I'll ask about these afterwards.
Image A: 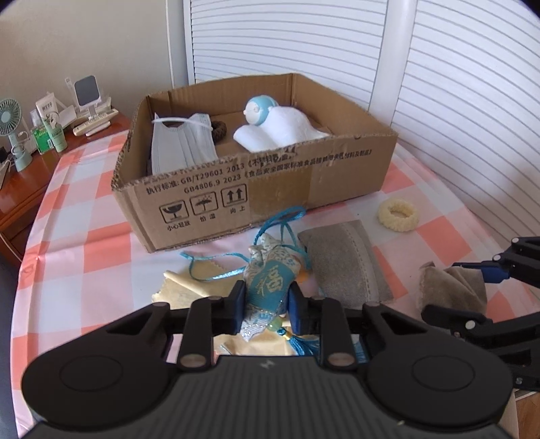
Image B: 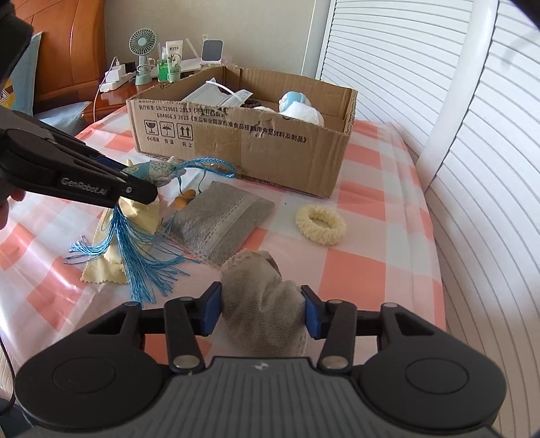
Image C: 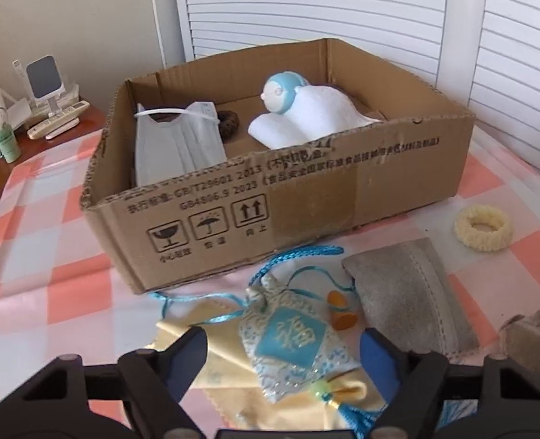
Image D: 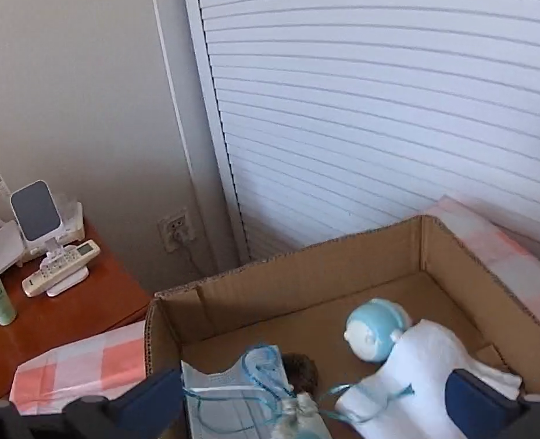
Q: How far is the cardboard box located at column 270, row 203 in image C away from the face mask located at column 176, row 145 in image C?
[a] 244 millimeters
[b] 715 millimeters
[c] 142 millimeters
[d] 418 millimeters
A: [c]
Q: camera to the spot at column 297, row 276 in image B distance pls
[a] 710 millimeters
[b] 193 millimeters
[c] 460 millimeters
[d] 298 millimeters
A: [b]
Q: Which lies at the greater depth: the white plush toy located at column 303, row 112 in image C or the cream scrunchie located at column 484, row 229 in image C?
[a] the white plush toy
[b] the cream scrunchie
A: [a]
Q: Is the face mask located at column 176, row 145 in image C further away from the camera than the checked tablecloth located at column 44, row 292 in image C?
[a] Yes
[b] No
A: [a]
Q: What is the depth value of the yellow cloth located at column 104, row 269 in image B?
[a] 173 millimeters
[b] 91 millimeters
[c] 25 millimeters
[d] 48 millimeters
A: [a]
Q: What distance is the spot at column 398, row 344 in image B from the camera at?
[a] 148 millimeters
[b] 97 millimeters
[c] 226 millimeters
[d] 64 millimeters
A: [d]
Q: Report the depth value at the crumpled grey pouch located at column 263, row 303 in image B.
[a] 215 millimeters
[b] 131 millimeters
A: [b]
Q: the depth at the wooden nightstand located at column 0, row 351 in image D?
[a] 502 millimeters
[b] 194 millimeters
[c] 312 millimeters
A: [a]
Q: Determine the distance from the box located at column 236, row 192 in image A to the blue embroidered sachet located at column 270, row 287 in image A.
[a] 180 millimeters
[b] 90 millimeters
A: [b]
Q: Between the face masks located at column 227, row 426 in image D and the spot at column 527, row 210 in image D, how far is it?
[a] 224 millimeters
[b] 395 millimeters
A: [b]
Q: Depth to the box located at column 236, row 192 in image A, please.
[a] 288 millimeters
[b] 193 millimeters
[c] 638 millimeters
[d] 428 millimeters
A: [b]
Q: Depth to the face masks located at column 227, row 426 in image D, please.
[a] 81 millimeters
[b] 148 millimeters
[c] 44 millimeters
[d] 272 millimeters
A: [d]
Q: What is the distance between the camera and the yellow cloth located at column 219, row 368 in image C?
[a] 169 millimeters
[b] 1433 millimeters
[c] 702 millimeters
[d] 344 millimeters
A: [a]
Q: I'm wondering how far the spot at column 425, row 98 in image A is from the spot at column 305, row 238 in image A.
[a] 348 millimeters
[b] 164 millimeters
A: [a]
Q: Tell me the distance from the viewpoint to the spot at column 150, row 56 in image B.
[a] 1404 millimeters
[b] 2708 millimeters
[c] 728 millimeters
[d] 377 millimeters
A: [c]
